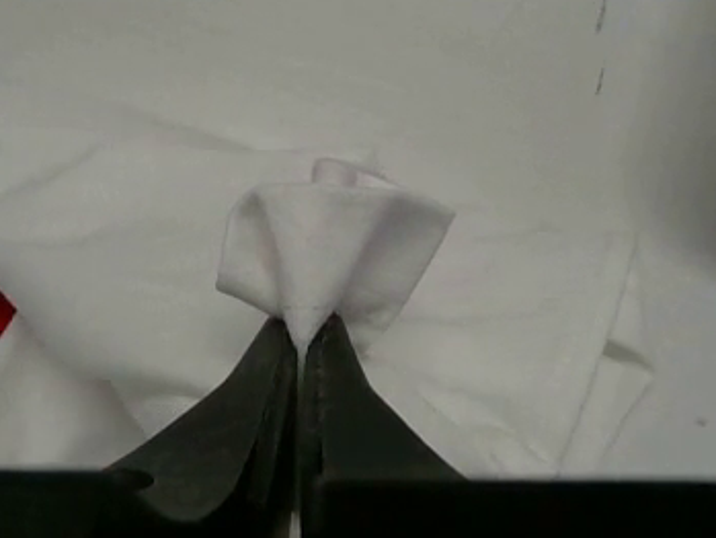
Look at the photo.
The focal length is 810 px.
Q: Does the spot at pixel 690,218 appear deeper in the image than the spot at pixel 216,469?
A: yes
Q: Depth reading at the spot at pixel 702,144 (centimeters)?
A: about 36.6 centimetres
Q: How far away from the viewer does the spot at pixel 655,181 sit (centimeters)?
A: about 36.0 centimetres
